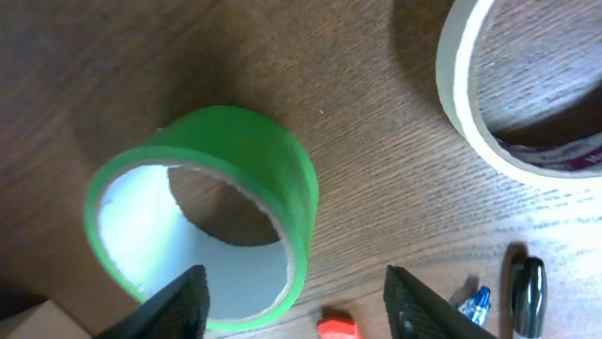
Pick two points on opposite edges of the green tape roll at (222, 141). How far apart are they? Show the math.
True size ≈ 8.0 cm
Edge pixels: (100, 169), (308, 250)
Size in the image = sqrt((308 - 100)^2 + (250 - 169)^2) = 223 px
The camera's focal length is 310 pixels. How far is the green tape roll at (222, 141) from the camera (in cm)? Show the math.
Depth = focal length * true size / size in the image = 310 * 8.0 / 223 = 11.1 cm
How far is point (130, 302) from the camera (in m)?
0.22
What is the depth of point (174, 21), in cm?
12.9
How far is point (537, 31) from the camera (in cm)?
11.0
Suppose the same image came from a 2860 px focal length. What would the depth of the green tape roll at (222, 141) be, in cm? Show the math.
Depth = focal length * true size / size in the image = 2860 * 8.0 / 223 = 102.6 cm
